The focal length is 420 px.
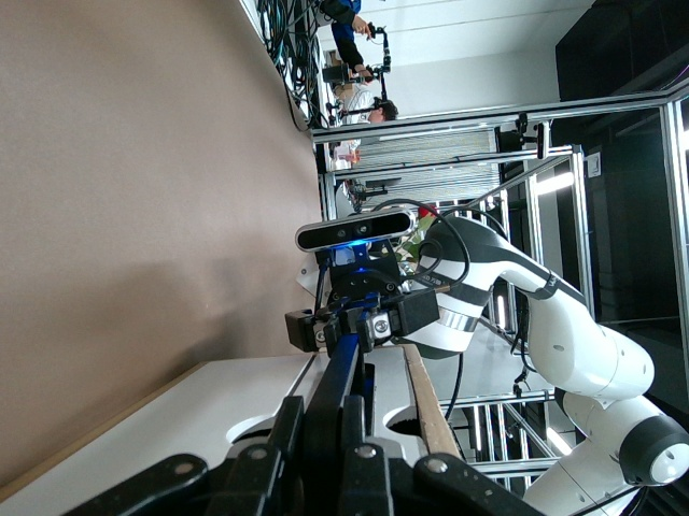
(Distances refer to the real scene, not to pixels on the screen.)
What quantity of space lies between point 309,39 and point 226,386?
1.06 m

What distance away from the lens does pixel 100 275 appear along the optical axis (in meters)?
0.28

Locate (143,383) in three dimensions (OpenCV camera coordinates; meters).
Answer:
(-0.154, 0.091, 0.312)

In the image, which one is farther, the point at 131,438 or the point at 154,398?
the point at 154,398

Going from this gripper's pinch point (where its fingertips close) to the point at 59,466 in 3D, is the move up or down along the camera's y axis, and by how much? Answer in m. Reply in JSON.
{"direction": "down", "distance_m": 0.044}

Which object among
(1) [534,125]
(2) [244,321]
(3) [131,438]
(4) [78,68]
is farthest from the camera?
(1) [534,125]

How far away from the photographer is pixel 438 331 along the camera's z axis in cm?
51.1

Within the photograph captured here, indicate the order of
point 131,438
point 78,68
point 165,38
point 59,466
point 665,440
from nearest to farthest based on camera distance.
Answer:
point 59,466 < point 131,438 < point 78,68 < point 165,38 < point 665,440

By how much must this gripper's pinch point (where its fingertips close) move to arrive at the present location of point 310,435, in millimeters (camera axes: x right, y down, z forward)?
(-2, -4, -25)

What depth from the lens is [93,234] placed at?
0.27 metres

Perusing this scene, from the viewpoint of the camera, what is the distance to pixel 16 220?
8.41 inches

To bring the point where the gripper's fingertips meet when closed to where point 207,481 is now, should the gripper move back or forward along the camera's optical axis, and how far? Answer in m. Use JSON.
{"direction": "back", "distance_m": 0.053}

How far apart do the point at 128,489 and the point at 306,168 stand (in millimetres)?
1187

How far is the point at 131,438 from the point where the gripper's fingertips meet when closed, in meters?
0.15

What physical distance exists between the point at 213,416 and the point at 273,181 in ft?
1.96

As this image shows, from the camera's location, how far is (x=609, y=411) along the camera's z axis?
25.28 inches

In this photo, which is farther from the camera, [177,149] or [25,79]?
[177,149]

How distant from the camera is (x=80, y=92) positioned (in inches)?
10.72

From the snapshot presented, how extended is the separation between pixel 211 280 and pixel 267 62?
0.58 metres

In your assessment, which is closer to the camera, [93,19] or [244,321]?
[93,19]

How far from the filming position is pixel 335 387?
0.562 feet

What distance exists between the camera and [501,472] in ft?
4.60

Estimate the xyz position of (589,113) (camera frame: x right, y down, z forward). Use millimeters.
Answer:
(770, -476, 1318)

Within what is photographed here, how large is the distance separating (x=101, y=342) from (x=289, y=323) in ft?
0.45

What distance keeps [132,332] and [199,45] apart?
358 mm

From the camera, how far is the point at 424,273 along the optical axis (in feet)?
1.53

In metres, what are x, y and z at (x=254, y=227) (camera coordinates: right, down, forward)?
(-0.143, -0.054, 0.641)
